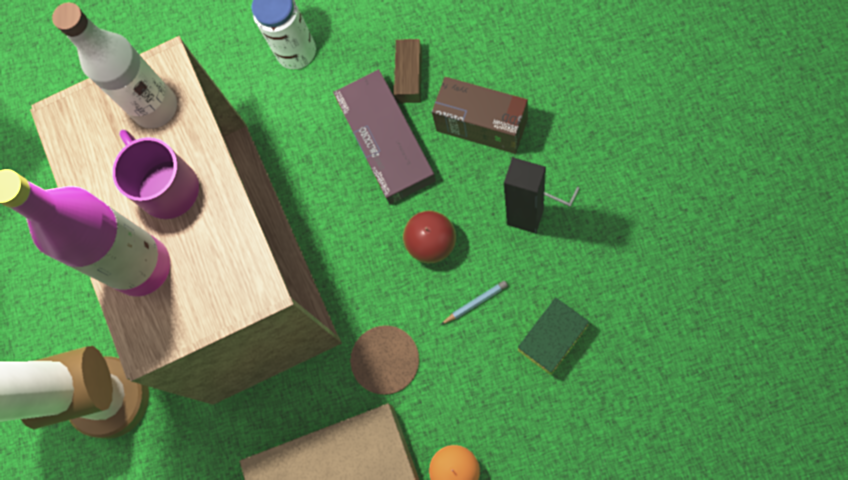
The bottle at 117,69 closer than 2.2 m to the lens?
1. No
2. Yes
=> 2.
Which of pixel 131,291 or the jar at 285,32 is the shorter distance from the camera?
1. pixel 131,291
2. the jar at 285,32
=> 1.
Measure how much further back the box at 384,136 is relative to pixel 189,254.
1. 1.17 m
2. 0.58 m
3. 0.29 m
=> 3.
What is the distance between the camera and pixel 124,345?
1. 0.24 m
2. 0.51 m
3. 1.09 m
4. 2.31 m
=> 3.
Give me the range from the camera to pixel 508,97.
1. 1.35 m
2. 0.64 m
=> 1.
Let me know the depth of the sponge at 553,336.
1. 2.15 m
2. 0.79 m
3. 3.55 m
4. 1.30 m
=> 4.
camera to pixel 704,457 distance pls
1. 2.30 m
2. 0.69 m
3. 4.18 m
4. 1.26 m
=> 4.
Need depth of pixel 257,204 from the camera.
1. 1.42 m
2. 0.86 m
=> 1.
